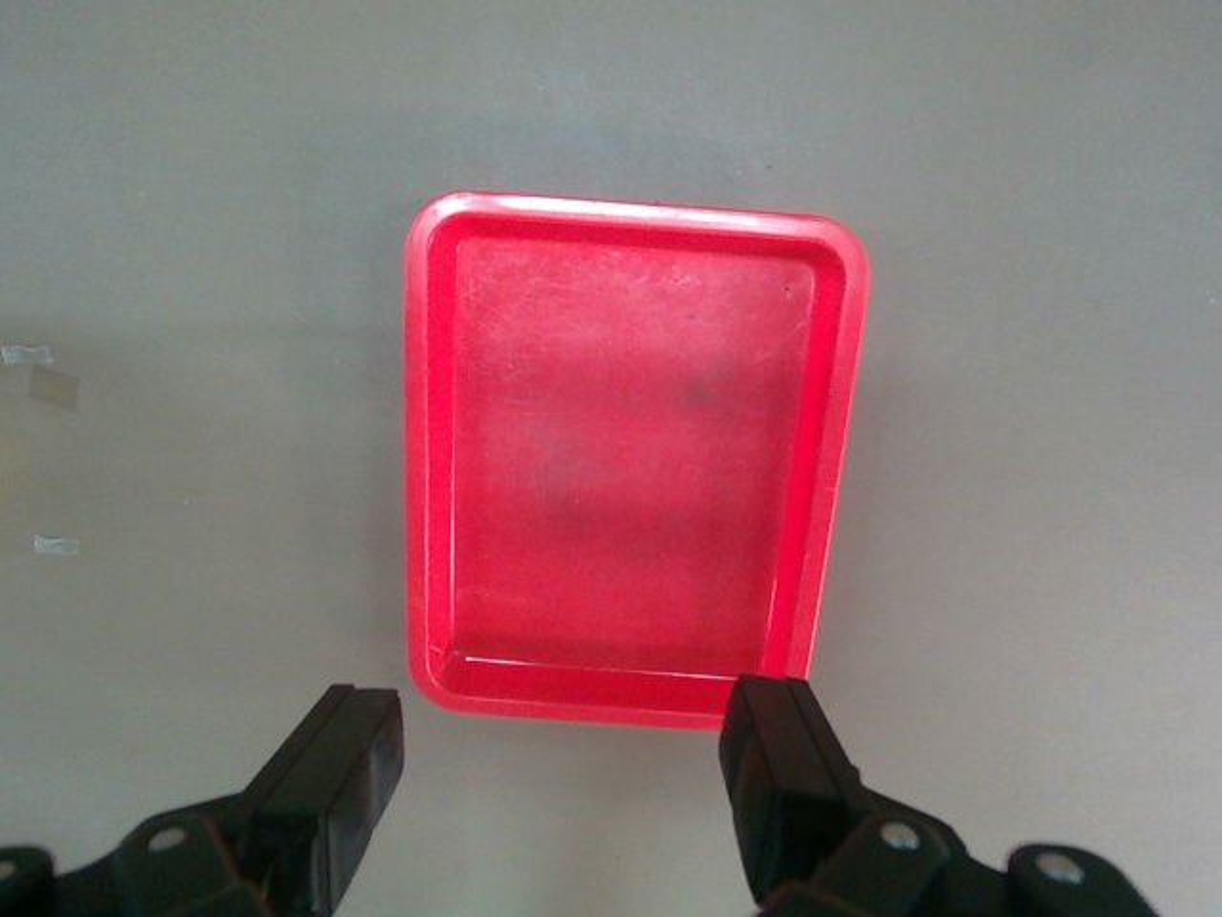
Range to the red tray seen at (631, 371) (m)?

0.461 m

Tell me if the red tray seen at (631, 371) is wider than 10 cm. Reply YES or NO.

YES

